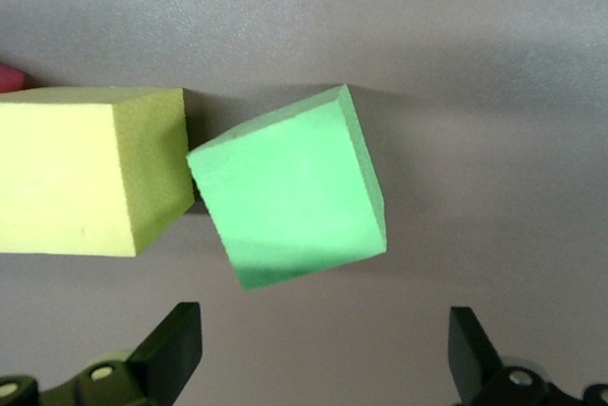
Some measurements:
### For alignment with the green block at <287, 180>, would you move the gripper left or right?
left

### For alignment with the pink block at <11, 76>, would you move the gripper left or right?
left

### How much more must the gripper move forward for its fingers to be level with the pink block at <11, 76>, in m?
0.041 m

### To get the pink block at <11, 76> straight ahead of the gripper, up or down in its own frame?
up

